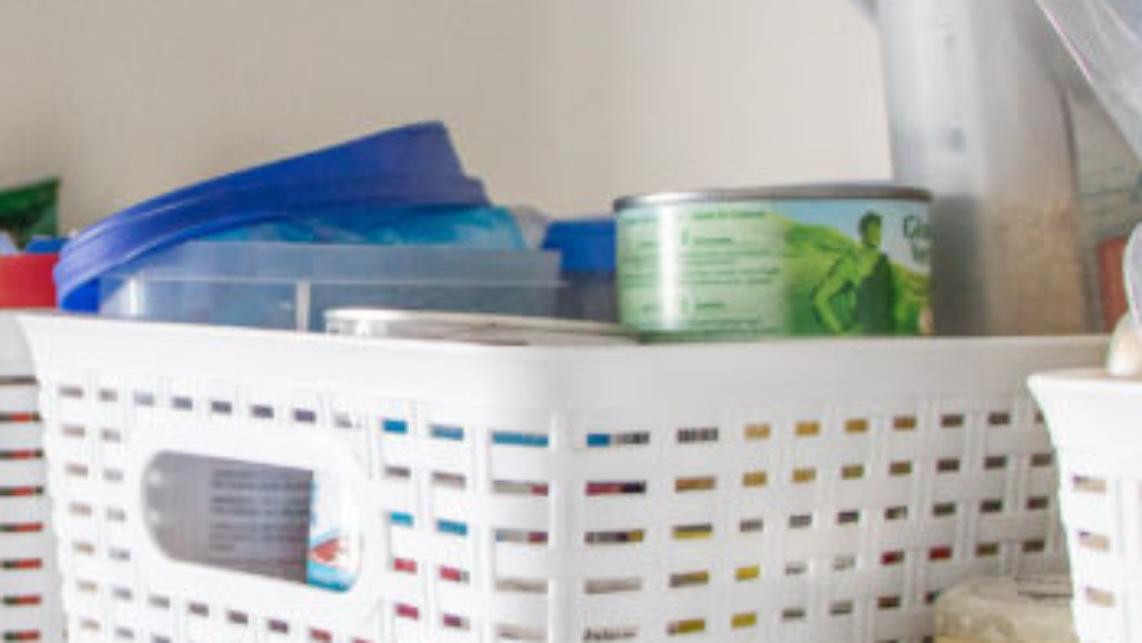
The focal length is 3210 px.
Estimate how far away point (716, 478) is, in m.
0.707
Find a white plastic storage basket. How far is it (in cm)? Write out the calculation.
Location: (517, 608)
Opposite edges: (76, 628), (1049, 536)
Size in pixels = sqrt((1049 - 76)^2 + (628 - 536)^2) = 977 px
Physical size: about 22.1 cm
Distance = focal length * physical size / size in pixels = 3210 * 22.1 / 977 = 72.6 cm
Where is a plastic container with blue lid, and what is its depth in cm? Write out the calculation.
Location: (298, 210)
Opposite edges: (63, 249), (478, 181)
Size in pixels = sqrt((478 - 63)^2 + (249 - 181)^2) = 421 px
Physical size: about 11.2 cm
Distance = focal length * physical size / size in pixels = 3210 * 11.2 / 421 = 85.4 cm
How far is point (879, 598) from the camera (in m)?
0.739
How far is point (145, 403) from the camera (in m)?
0.802
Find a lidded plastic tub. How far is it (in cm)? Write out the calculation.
Location: (331, 282)
Opposite edges: (106, 292), (556, 279)
Size in pixels = sqrt((556 - 106)^2 + (292 - 279)^2) = 450 px
Physical size: about 11.7 cm
Distance = focal length * physical size / size in pixels = 3210 * 11.7 / 450 = 83.5 cm
